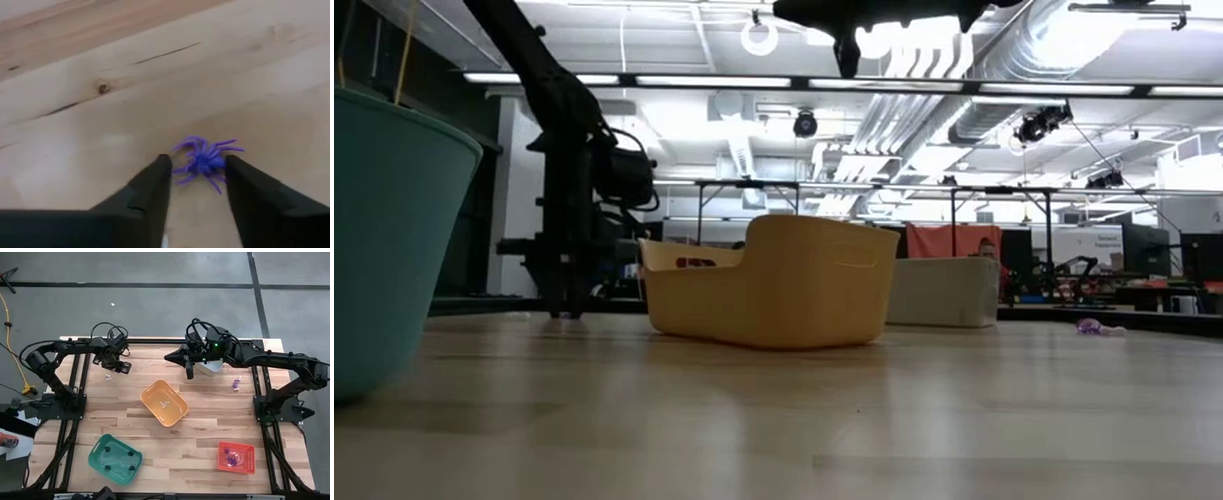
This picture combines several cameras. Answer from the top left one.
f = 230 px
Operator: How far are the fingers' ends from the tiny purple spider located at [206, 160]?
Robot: About 0.008m.
